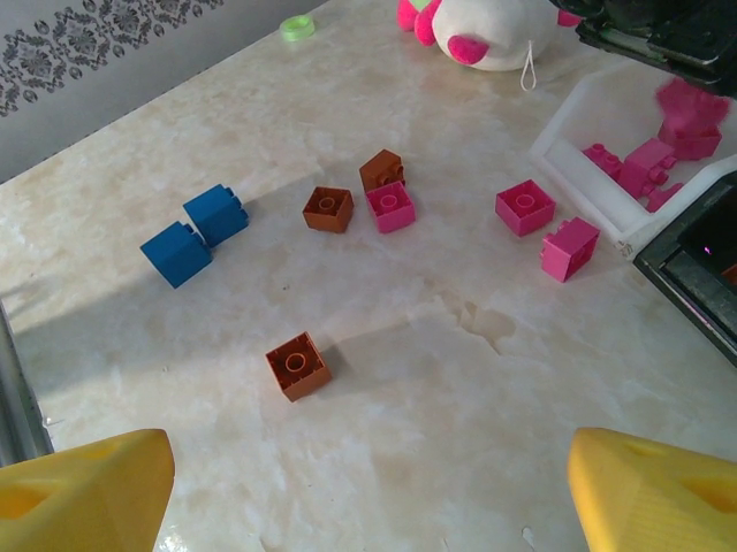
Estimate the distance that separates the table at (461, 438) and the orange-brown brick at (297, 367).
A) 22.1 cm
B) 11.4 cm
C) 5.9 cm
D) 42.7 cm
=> B) 11.4 cm
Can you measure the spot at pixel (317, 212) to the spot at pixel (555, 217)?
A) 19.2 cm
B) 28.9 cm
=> A) 19.2 cm
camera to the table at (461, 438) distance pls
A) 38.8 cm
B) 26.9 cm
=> B) 26.9 cm
